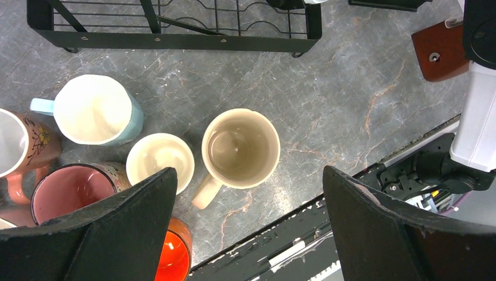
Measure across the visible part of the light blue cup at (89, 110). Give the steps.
Real size ≈ 8.3 cm
Edges: (69, 138), (114, 79)
Size in pixels = √((114 - 69)² + (138 - 79)²) = 74 px
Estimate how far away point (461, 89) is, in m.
0.537
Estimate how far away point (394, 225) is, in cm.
7.4
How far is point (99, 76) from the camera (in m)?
0.291
